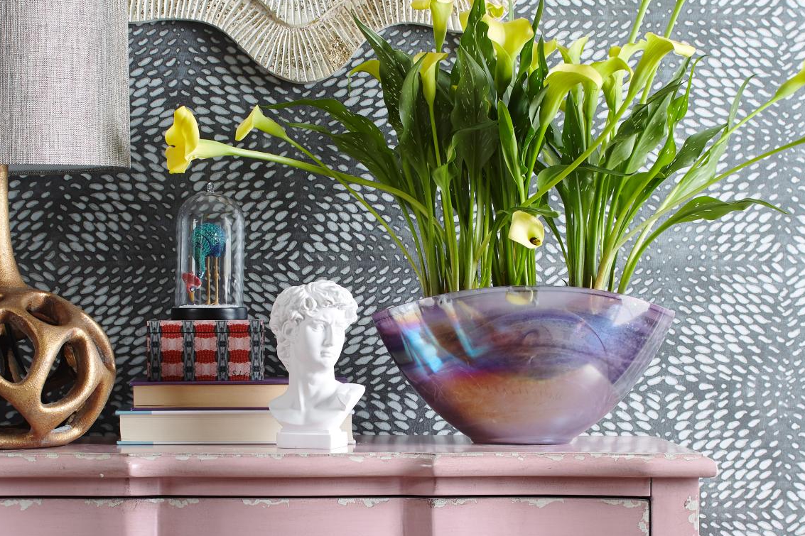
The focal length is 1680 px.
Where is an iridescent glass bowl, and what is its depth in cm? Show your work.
Position in the image: (523, 356)
Edges: (396, 359), (656, 351)
Apparent size = √((656 - 396)² + (359 - 351)²) = 260 px
Actual size ≈ 29.1 cm
Depth = focal length · actual size / apparent size = 1680 · 29.1 / 260 = 188.0 cm
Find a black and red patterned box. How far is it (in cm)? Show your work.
Position in the image: (204, 350)
Edges: (147, 348), (263, 350)
Apparent size = √((263 - 147)² + (350 - 348)²) = 116 px
Actual size ≈ 13.6 cm
Depth = focal length · actual size / apparent size = 1680 · 13.6 / 116 = 197.0 cm
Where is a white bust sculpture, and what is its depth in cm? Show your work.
Position in the image: (313, 365)
Edges: (313, 282), (314, 449)
Apparent size = √((314 - 313)² + (449 - 282)²) = 167 px
Actual size ≈ 18.8 cm
Depth = focal length · actual size / apparent size = 1680 · 18.8 / 167 = 189.1 cm
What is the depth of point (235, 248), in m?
2.152
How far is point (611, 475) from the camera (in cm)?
177.4
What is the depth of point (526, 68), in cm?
187.2
